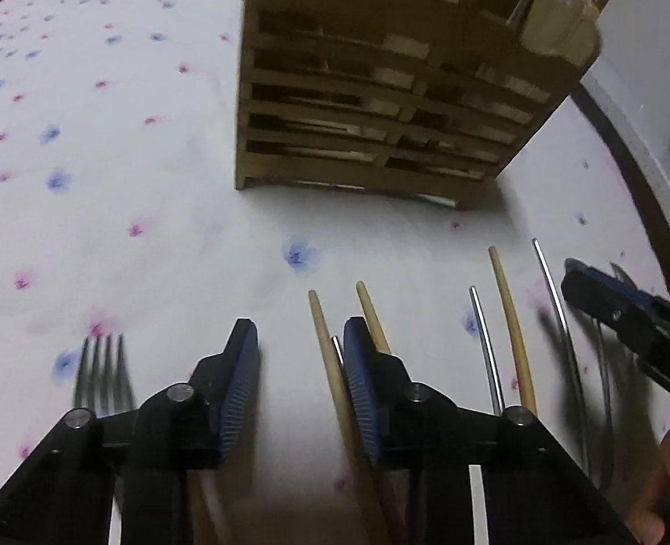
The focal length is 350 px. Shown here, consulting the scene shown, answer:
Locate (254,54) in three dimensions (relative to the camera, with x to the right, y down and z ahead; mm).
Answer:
(-26, -74, 101)

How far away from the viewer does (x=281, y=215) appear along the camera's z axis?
0.167 metres

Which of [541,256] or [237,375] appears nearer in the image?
[237,375]

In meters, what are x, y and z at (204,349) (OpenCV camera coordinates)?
(-0.052, 0.032, 0.133)

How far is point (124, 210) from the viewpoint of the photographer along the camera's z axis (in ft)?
0.472

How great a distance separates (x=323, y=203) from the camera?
177 millimetres

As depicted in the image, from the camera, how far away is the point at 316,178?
0.170 m

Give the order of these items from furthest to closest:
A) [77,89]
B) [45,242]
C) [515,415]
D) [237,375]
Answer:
[77,89] → [45,242] → [237,375] → [515,415]

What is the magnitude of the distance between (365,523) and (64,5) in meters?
0.479

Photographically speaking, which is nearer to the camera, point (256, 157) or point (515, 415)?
point (515, 415)

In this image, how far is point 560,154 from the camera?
0.281m

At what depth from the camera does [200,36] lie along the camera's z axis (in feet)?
0.694

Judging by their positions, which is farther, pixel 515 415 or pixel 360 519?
pixel 360 519

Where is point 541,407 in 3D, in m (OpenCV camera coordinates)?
(0.120, 0.079, 0.167)

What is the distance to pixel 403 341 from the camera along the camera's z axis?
0.160 meters

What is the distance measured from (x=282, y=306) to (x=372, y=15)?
0.391 ft

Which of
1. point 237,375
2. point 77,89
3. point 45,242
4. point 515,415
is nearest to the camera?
point 515,415

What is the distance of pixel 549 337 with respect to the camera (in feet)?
0.615

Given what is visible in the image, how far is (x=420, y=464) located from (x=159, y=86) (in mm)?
235

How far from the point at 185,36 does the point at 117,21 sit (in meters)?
0.078

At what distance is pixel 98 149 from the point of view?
151 millimetres

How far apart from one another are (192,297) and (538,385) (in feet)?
0.621

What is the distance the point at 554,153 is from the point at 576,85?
0.636ft
